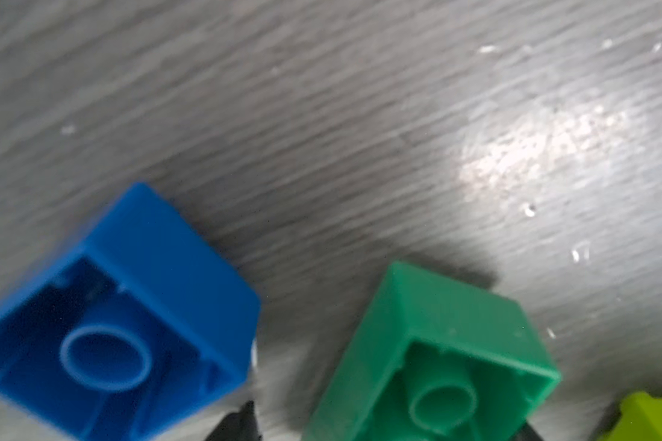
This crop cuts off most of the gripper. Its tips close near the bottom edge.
Distance from the fingertips to the dark green brick @ (414, 424): 1 inch.
To point right at the blue brick @ (114, 324), I need to shift 1 inch to the left and 2 inches up.
